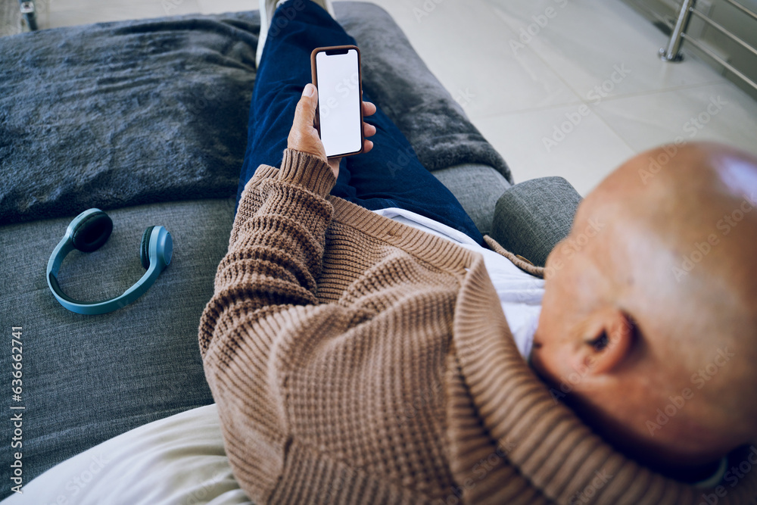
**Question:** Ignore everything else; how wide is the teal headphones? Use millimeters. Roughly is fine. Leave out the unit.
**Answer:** 157

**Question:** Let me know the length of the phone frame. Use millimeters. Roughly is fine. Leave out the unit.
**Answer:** 143

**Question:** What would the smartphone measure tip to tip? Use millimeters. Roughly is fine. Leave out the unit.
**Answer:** 146

